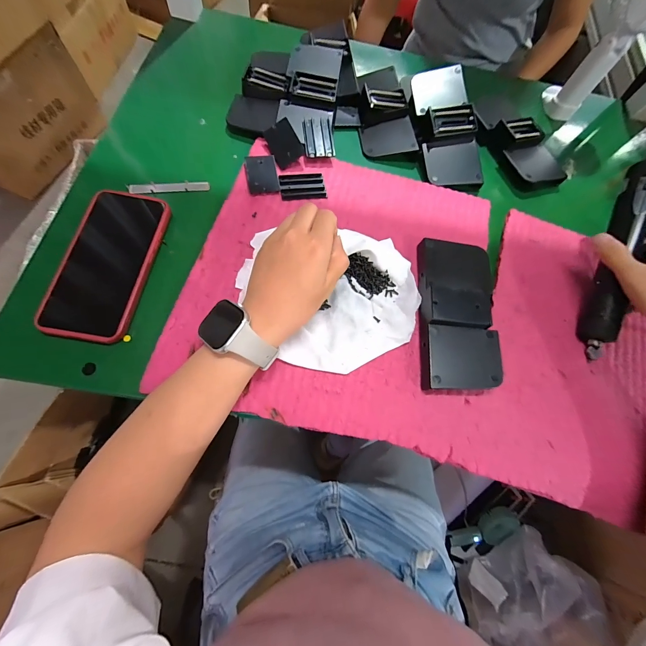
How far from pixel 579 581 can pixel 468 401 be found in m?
0.681

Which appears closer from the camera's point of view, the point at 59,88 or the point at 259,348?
the point at 259,348

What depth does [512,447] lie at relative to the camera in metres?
0.292

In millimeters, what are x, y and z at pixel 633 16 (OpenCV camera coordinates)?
(363, -358, 357)

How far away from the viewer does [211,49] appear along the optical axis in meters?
0.452

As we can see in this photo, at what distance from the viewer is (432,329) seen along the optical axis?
306 mm

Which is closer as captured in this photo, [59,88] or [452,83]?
[452,83]

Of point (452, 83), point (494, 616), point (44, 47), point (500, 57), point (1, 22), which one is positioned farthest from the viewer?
point (44, 47)

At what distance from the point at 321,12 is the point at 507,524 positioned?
60.30 inches

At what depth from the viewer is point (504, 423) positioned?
29.9 cm

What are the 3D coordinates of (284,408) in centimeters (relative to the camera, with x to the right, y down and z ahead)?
(-3.5, 8.0, 28.3)

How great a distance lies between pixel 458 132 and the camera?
1.290 ft

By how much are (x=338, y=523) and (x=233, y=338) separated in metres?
0.292

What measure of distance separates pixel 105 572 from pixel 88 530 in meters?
0.035

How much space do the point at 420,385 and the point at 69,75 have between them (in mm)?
1673

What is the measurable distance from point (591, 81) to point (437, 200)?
30.2 centimetres

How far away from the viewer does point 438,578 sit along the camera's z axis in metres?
0.371

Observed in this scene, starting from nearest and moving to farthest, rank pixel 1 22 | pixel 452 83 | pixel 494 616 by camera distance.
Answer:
pixel 452 83
pixel 494 616
pixel 1 22

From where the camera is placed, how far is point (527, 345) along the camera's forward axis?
328 mm

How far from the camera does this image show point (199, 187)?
1.197ft

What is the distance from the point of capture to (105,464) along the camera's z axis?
0.792ft

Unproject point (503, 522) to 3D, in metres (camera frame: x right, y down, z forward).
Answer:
(0.474, 0.525, 0.802)

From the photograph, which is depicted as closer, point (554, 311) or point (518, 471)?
point (518, 471)
